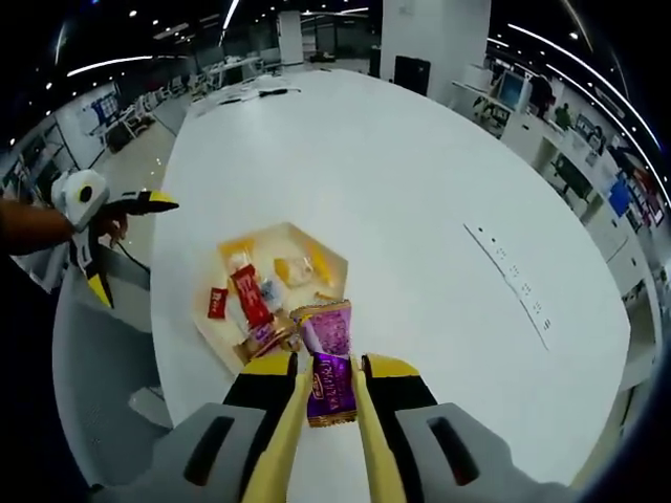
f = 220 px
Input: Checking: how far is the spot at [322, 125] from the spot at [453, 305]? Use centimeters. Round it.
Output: 59 centimeters
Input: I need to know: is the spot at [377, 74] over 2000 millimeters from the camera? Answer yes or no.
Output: yes
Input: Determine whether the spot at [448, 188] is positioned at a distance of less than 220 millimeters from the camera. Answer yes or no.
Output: no
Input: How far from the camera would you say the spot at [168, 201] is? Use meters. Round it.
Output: 0.24 meters
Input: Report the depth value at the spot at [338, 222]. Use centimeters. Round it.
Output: 36 centimeters
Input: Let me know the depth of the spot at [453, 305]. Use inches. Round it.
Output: 11 inches
